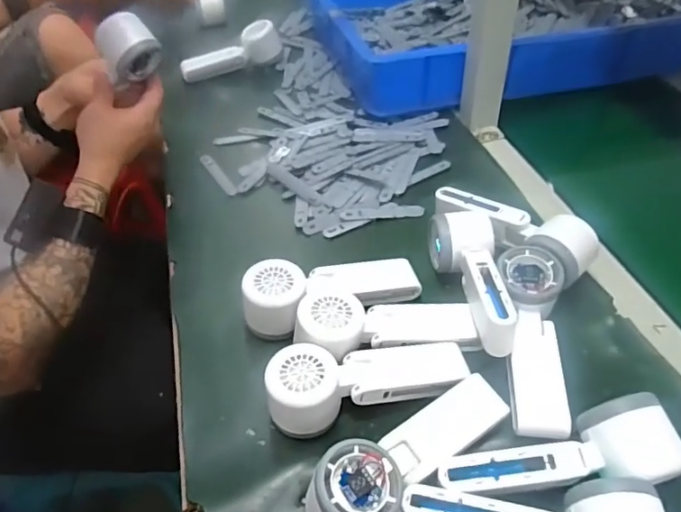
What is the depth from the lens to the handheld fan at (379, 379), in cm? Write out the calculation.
Edge pixels: (268, 410), (459, 347)
Actual span across the view ≈ 16.6 cm
Span in the image = √((459 - 268)² + (410 - 347)²) = 201 px
Focal length ≈ 540 px
Distance = focal length · actual span / span in the image = 540 · 16.6 / 201 = 44.6 cm
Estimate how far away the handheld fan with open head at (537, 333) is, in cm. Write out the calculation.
Edge pixels: (529, 246), (546, 437)
Actual span across the view ≈ 16.4 cm
Span in the image = √((546 - 529)² + (437 - 246)²) = 192 px
Distance = focal length · actual span / span in the image = 540 · 16.4 / 192 = 46.1 cm
